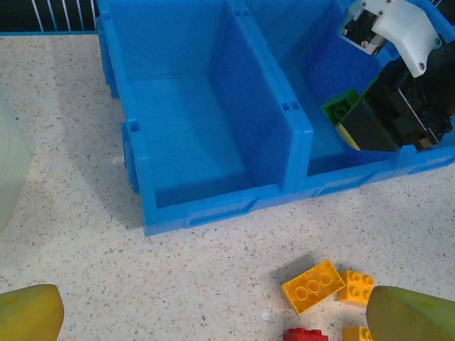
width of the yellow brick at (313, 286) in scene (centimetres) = 3
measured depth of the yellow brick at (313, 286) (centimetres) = 32
